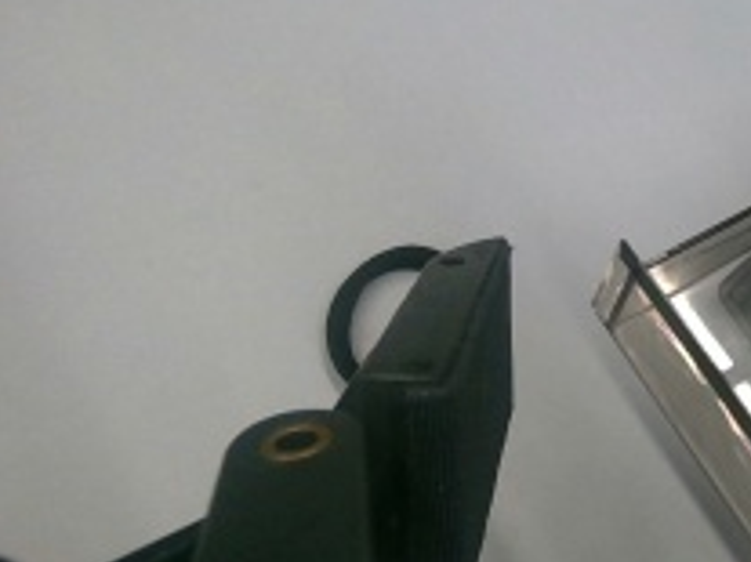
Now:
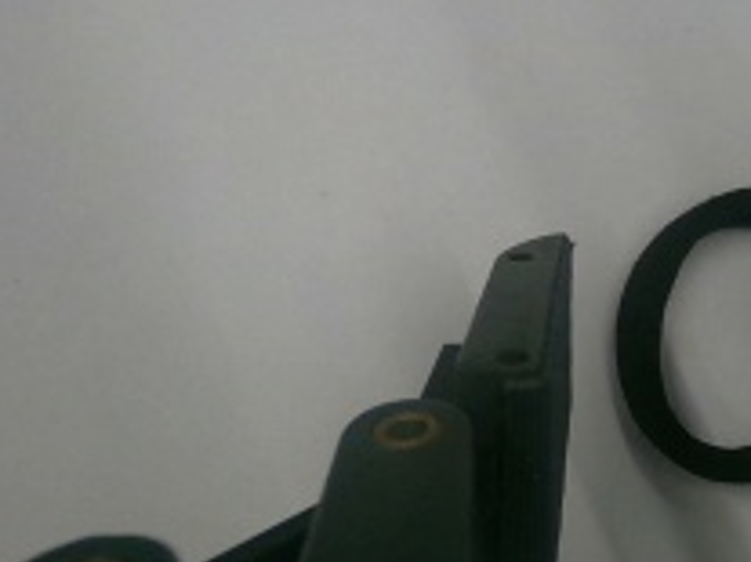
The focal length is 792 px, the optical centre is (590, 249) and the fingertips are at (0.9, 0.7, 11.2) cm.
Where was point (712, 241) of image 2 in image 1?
[376, 282]
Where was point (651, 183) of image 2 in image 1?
[336, 251]
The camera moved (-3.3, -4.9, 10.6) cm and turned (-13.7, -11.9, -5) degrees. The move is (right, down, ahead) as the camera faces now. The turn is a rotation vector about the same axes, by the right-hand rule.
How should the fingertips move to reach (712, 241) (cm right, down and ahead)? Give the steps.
Match in image 1: (376, 282)
Lens distortion: small
Corrected for the turn = (376, 282) rotated by (13.7, 11.9, 5) degrees = (550, 81)
Parallax in x = 550 - 712 = -162 px
Pixels from centre = 550 - 590 = -40 px
Depth = (focal length * move right - pixels from centre * move ahead) / parallax = (792 * (-3.3) - (-40) * 10.6) / (-162) = (-2613.6 - (-424)) / (-162) = -2189.6 / (-162) = 13.5 cm
Right of the camera = (x - centre x) * depth / focal length = (712 - 590) * 13.5 / 792 = 2.1 cm
Down from the camera = (y - centre y) * depth / focal length = (241 - 249) * 13.5 / 792 = -0.1 cm
From the fingertips = (right, down, depth) - fingertips = (2.1, -0.1, 13.5) - (0.9, 0.7, 11.2) = (1.2, -0.8, 2.3) cm
If I closed now, would that point be between the fingertips? no
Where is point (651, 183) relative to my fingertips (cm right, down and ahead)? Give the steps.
Match in image 1: (336, 251)
Lens distortion: small
Corrected for the turn = (336, 251) rotated by (13.7, 11.9, 5) degrees = (513, 47)
Parallax in x = 513 - 651 = -138 px
Pixels from centre = 513 - 590 = -77 px
Depth = (focal length * move right - pixels from centre * move ahead) / parallax = (792 * (-3.3) - (-77) * 10.6) / (-138) = (-2613.6 - (-816.2)) / (-138) = -1797.4 / (-138) = 13.0 cm
Right of the camera = (x - centre x) * depth / focal length = (651 - 590) * 13.0 / 792 = 1.0 cm
Down from the camera = (y - centre y) * depth / focal length = (183 - 249) * 13.0 / 792 = -1.1 cm
From the fingertips = (right, down, depth) - fingertips = (1.0, -1.1, 13.0) - (0.9, 0.7, 11.2) = (0.1, -1.8, 1.8) cm
If I closed now, would that point be between the fingertips? no
